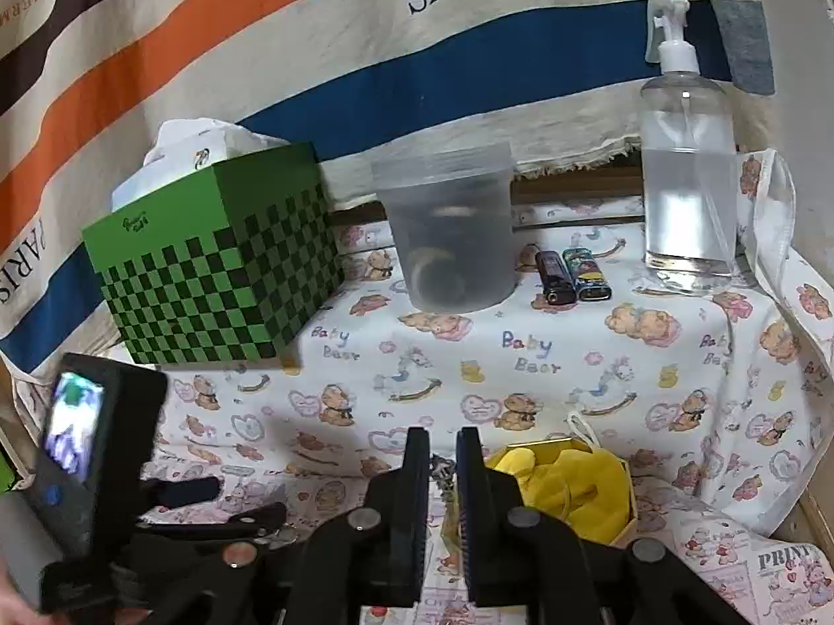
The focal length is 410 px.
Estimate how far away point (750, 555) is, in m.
0.190
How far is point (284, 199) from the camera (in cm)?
26.9
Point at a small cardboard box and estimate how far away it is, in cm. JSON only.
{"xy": [545, 450], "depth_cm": 28.4}
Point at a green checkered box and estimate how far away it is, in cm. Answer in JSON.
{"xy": [213, 268], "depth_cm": 22.7}
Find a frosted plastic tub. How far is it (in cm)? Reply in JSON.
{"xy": [446, 202], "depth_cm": 23.3}
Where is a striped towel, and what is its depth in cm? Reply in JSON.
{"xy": [361, 22], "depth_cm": 24.1}
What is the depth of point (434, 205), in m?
0.235
